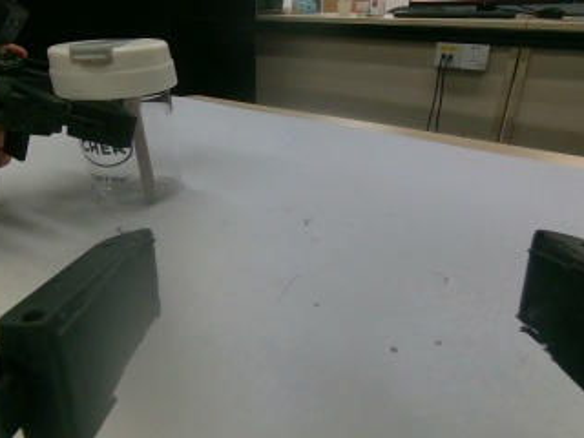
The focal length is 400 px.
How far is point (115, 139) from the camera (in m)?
0.263
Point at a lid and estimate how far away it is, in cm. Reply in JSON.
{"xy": [103, 68], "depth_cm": 25.0}
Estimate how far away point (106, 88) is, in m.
0.254
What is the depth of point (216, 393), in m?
0.162
